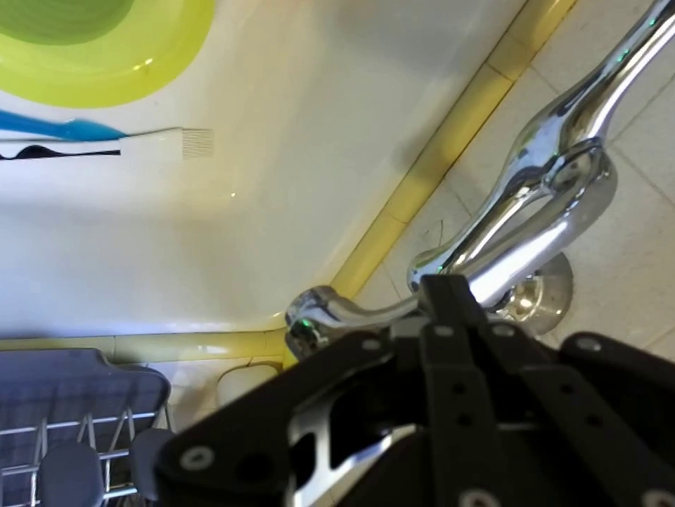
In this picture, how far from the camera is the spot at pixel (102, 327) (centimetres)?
47.3 cm
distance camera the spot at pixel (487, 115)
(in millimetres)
397 mm
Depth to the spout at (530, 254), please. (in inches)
8.7 in
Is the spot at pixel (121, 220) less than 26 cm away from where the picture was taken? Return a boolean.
false
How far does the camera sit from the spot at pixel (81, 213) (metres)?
0.532 m
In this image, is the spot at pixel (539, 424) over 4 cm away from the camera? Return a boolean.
true
